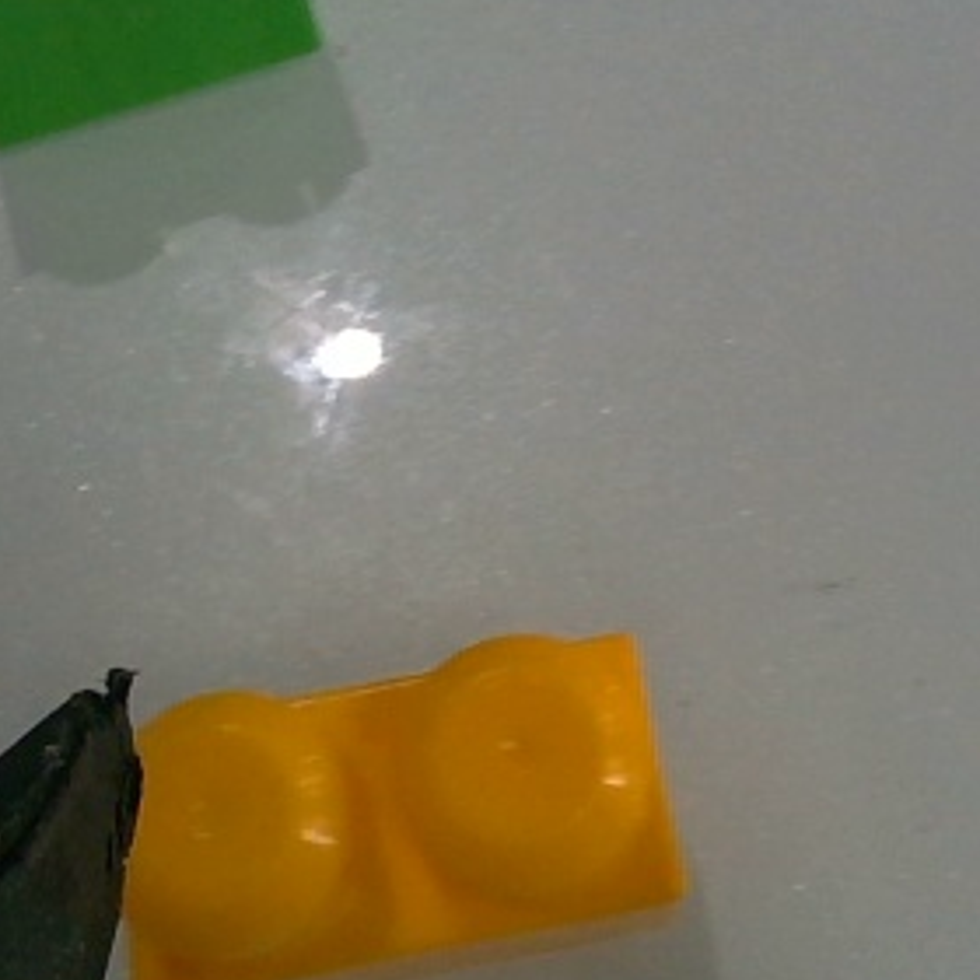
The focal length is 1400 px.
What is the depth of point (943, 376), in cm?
22.7
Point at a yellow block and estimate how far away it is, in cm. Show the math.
Position in the image: (404, 820)
Opposite edges: (361, 686), (415, 957)
Size in the image = sqrt((415 - 361)^2 + (957 - 686)^2) = 276 px
Real size: about 2.9 cm
Depth = focal length * real size / size in the image = 1400 * 2.9 / 276 = 14.7 cm
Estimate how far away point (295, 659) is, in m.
0.210
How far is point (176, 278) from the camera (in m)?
0.240
